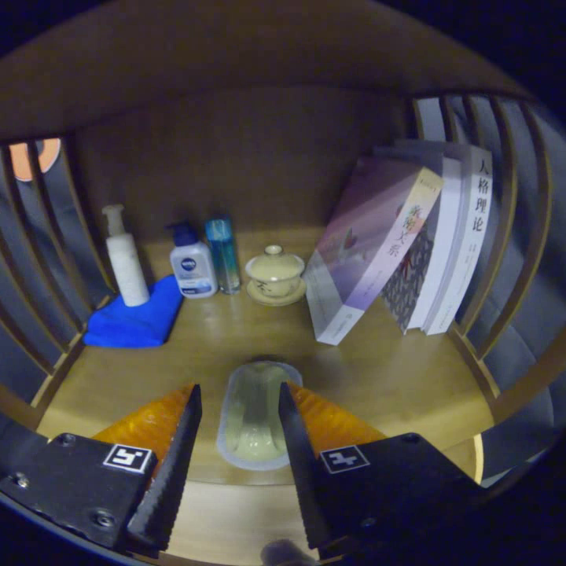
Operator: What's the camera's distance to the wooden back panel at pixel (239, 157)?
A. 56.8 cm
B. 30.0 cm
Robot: B.
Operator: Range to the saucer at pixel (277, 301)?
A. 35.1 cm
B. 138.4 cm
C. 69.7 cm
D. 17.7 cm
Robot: A.
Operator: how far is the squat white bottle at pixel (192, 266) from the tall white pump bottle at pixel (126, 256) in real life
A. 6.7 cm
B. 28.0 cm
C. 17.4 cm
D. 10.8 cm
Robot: D.
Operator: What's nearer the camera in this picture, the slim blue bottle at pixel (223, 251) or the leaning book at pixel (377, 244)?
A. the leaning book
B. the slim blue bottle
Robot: A.
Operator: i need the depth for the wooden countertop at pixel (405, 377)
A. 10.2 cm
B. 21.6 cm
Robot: B.
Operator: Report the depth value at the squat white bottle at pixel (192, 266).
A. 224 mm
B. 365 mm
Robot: B.
